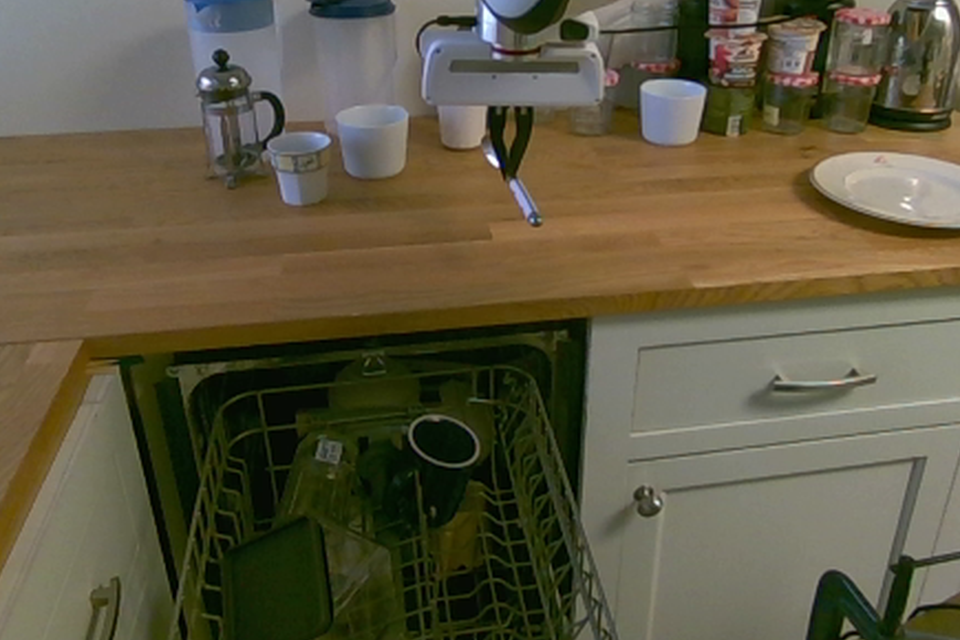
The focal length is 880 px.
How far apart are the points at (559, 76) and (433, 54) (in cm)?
14.1
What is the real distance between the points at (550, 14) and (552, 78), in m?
0.196
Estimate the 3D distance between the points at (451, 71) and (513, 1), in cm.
19.9
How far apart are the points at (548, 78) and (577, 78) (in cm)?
3.2
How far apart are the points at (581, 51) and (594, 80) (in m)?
0.039
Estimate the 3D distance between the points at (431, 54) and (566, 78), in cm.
15.1
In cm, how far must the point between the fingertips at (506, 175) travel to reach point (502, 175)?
1.3
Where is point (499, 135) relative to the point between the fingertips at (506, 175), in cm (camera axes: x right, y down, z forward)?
-0.9, -4.4, -3.9
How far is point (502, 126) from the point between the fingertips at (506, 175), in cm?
7.0
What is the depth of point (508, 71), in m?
0.974
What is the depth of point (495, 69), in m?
0.973
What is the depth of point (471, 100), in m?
0.988
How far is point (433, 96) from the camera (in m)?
0.984
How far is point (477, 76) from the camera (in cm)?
97.4
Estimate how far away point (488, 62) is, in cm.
96.9
